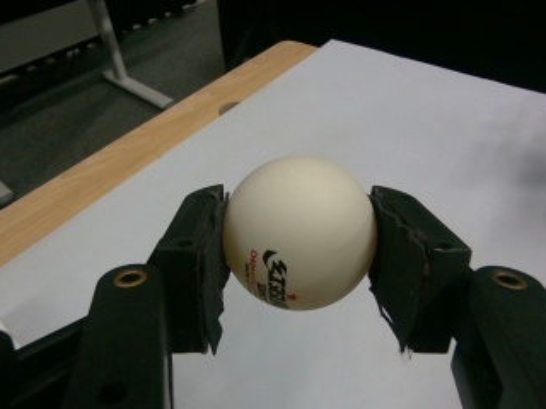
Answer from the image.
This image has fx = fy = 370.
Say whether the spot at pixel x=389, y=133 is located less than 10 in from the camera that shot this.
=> No
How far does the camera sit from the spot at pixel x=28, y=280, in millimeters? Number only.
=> 310
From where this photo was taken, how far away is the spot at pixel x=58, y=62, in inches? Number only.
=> 79.3
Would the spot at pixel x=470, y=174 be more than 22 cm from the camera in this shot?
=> Yes
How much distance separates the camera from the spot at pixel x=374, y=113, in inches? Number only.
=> 19.5
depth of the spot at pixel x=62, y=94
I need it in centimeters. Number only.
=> 178.7
